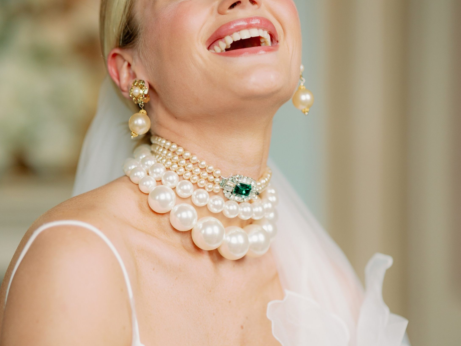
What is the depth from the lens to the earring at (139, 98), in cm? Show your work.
Edges: (139, 79), (139, 135)
Physical span across the line of sight ≈ 4.7 cm
Apparent span = 135 - 79 = 56 px
Focal length ≈ 1920 px
Depth = focal length · physical span / apparent span = 1920 · 4.7 / 56 = 161.1 cm
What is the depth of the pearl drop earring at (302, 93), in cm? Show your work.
Edges: (300, 64), (307, 114)
Physical span across the line of sight ≈ 4.3 cm
Apparent span = √((307 - 300)² + (114 - 64)²) = 50 px
Depth = focal length · physical span / apparent span = 1920 · 4.3 / 50 = 165.1 cm
